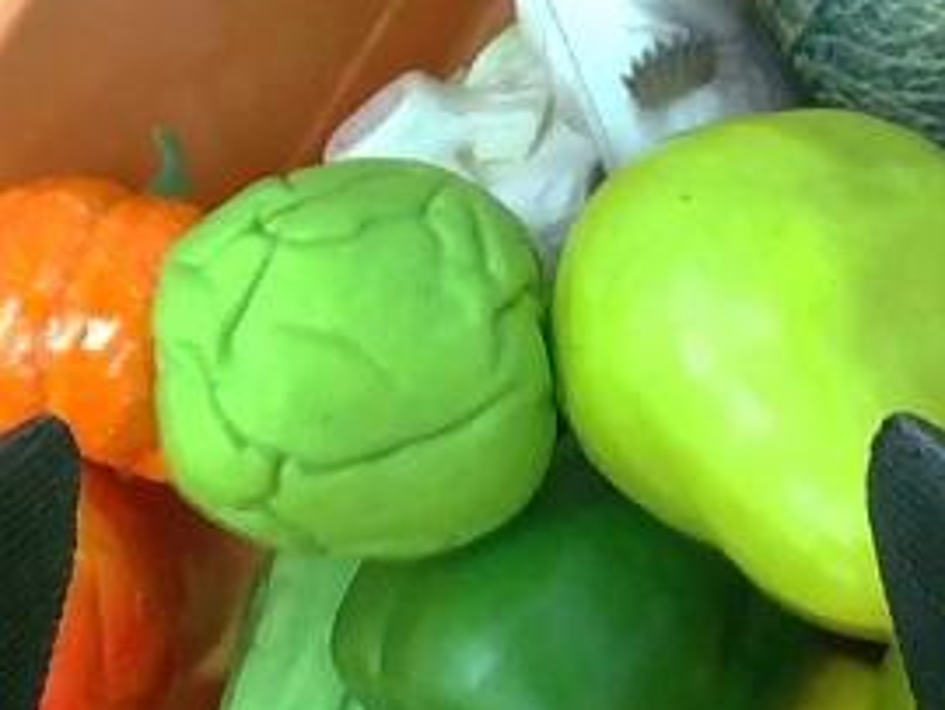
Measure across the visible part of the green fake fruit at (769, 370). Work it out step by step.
True size ~ 6.7 cm
Endpoints: (668, 522), (924, 142)
Size in pixels = sqrt((924 - 668)**2 + (522 - 142)**2) = 458 px
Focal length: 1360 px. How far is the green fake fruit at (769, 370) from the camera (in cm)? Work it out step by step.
Depth = focal length * true size / size in pixels = 1360 * 6.7 / 458 = 19.9 cm
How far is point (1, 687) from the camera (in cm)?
12.5
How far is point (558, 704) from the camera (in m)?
0.220
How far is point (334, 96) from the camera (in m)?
0.369
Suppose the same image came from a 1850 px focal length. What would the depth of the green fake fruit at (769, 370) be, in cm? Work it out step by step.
Depth = focal length * true size / size in pixels = 1850 * 6.7 / 458 = 27.1 cm
